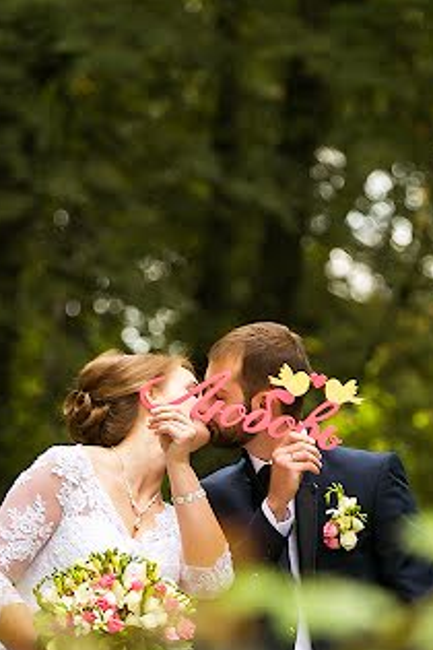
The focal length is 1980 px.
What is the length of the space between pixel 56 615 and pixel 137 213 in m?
9.58

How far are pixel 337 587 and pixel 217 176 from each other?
12.4m

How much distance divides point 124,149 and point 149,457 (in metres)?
9.98

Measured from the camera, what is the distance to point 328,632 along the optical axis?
1374mm

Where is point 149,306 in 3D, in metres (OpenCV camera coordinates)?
(-0.46, -0.13, 13.57)

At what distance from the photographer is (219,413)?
4.09 m

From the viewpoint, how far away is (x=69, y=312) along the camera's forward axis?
45.8 feet

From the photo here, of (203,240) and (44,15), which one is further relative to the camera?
(203,240)

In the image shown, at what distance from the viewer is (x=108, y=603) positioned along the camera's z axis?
4.44m

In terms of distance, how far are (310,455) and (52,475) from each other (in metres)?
1.31

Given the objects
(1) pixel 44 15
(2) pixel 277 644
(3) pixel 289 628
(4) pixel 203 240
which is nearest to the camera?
(3) pixel 289 628

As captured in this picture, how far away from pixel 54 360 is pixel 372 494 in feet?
29.1

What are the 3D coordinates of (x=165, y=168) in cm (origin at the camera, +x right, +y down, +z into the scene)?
(-37, -115, 1461)

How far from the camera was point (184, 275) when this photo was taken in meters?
14.9

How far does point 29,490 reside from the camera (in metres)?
4.86

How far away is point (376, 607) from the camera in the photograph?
1355mm

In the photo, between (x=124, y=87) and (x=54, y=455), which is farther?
(x=124, y=87)

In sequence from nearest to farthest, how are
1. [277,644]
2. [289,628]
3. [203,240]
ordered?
[289,628]
[277,644]
[203,240]

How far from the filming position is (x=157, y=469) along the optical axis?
5.12 metres

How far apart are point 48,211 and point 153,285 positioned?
2.93ft

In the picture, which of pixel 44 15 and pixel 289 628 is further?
pixel 44 15

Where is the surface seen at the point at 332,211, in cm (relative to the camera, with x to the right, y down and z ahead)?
(87, -84, 1479)

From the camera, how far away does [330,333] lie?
591 inches
